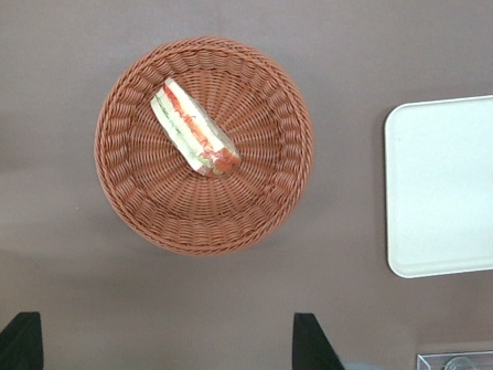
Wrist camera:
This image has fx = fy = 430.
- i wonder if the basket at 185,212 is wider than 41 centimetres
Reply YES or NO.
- NO
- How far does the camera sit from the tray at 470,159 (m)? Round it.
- Estimated at 0.63 metres.
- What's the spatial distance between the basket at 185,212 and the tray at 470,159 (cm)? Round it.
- Roughly 43 centimetres in a straight line.
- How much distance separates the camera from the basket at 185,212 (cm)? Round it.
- 63 centimetres.
